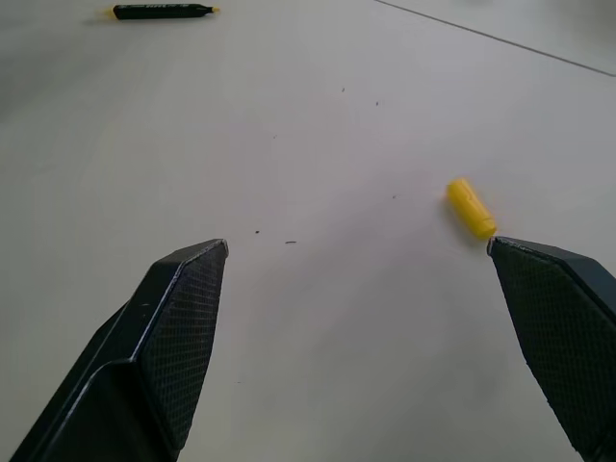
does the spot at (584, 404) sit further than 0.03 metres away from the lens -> yes
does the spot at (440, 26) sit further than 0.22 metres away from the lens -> yes
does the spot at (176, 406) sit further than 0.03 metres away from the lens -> yes
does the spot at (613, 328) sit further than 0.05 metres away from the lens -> yes
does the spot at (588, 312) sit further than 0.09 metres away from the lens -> no
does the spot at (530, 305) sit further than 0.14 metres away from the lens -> no
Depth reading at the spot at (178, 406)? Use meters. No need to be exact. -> approx. 0.07 metres
